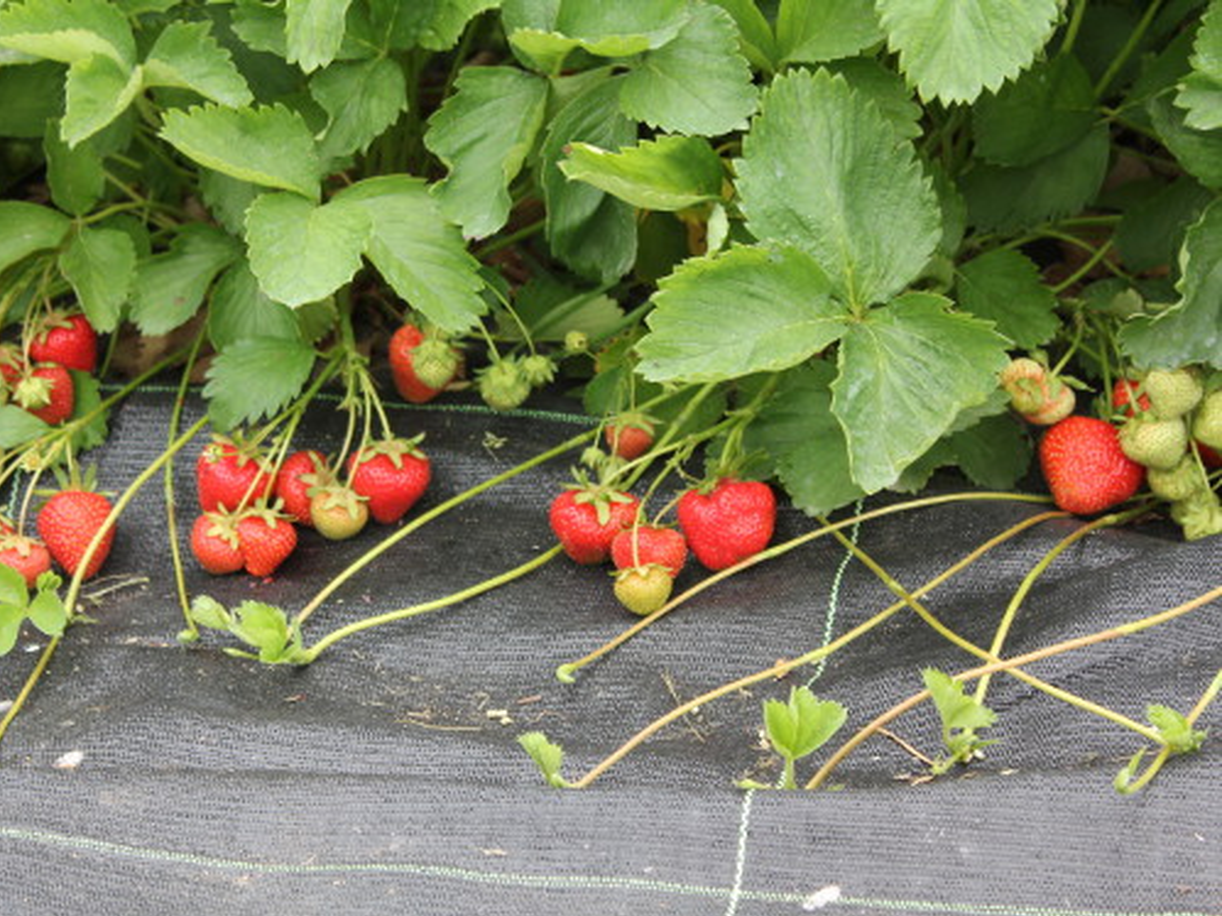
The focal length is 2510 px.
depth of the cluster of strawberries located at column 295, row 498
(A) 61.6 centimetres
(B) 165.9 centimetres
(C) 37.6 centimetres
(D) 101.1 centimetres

(D)

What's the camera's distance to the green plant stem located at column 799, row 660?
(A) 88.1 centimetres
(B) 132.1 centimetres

(A)

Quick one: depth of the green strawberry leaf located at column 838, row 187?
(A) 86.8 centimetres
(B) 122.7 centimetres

(A)

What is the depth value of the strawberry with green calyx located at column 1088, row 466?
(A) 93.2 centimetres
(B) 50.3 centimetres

(A)

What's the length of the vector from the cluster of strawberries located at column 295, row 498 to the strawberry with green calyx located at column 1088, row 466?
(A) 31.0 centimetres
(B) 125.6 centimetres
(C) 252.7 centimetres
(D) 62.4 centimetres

(A)

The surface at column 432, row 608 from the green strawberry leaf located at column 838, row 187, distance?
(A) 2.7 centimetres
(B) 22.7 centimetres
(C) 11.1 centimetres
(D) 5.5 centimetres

(B)

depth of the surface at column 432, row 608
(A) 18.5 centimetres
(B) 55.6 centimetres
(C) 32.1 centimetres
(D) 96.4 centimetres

(D)

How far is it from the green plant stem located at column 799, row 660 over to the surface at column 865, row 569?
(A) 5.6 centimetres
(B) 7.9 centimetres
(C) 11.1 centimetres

(B)

